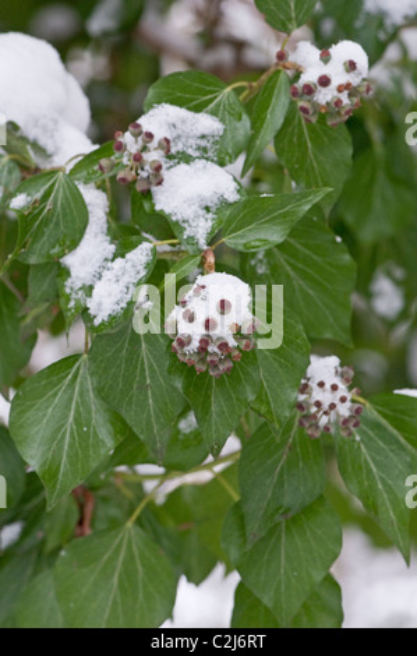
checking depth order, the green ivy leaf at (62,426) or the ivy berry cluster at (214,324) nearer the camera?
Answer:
the ivy berry cluster
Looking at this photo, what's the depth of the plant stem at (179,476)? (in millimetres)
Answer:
781 mm
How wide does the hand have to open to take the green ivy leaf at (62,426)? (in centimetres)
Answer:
4.5 cm
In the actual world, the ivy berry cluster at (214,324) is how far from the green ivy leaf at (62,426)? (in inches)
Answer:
4.8 in
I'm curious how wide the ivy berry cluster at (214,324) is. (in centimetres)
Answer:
4.0 cm
